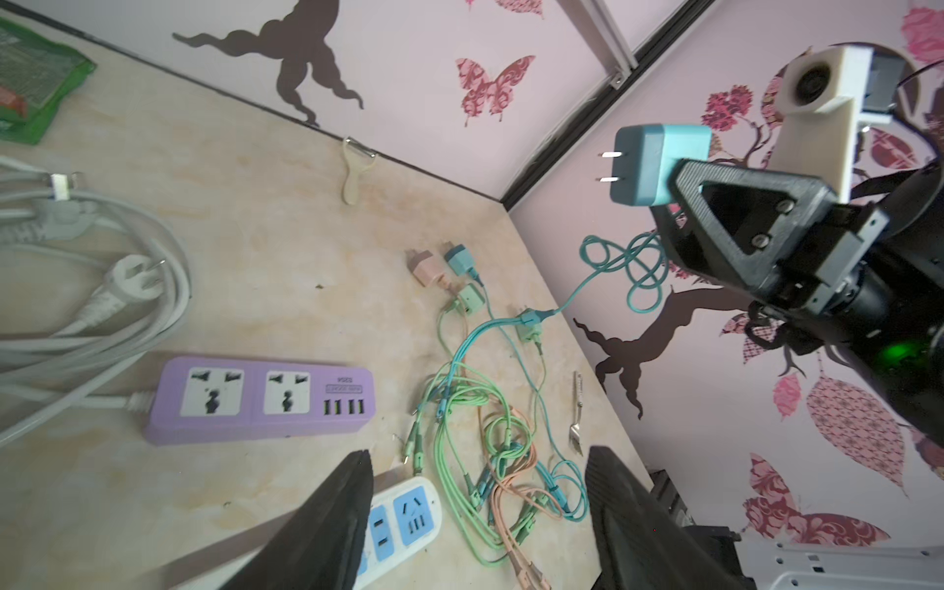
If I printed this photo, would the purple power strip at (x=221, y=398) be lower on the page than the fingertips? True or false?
False.
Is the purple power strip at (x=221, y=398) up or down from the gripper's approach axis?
You'd move down.
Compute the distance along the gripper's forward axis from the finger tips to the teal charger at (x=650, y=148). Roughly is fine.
The teal charger at (x=650, y=148): 13cm.
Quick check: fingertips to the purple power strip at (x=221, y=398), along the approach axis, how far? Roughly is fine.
12cm ahead.
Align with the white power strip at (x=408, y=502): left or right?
From what I can see, left.
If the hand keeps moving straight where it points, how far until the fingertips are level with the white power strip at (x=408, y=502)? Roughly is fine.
That'd be 12cm.
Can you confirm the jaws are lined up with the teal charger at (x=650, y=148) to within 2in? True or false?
false
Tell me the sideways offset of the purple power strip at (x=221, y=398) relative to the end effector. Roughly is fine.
Something like 19cm left.
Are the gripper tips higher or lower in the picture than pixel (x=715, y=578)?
In the picture, the gripper tips appear higher than pixel (x=715, y=578).
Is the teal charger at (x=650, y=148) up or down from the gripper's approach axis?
You'd move up.
